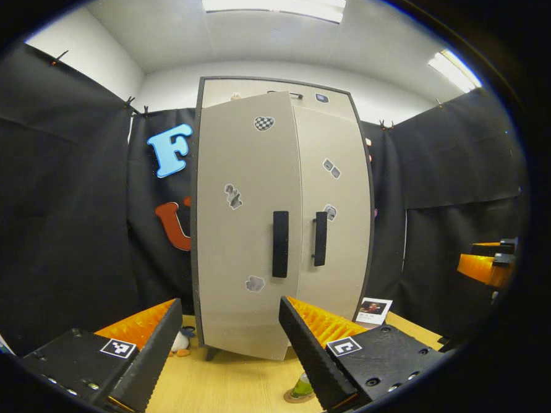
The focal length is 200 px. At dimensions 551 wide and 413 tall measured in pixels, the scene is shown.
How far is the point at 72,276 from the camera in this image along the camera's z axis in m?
0.431

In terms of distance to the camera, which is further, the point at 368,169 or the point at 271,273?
the point at 368,169

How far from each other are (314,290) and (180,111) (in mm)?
1229

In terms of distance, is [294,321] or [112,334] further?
[294,321]

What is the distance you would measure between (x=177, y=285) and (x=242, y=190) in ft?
2.979

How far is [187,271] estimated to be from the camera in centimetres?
98.3

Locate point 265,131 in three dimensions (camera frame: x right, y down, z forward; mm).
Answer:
(-15, -186, 411)

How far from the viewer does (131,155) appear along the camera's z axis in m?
0.885

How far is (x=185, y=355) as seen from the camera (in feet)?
1.626

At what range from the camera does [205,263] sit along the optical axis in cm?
43.2

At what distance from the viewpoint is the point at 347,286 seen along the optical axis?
1.673 feet

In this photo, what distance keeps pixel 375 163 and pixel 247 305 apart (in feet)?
3.930

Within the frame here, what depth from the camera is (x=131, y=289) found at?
803 millimetres

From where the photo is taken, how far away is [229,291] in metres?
0.422

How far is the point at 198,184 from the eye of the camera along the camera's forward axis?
0.444 metres

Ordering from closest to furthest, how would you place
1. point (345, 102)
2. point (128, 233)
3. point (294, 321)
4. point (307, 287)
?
point (294, 321) < point (307, 287) < point (345, 102) < point (128, 233)

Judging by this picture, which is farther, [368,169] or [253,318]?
[368,169]

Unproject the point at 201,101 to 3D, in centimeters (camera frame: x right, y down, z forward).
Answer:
(-18.8, -34.1, 46.2)

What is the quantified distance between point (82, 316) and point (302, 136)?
115.4 centimetres

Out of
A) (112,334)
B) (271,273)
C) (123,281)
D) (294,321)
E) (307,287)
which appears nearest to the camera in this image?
(112,334)

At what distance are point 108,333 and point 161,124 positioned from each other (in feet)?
4.085

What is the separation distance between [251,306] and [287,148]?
0.406 m

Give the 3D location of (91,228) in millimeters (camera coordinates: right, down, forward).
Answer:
(-788, 102, 592)
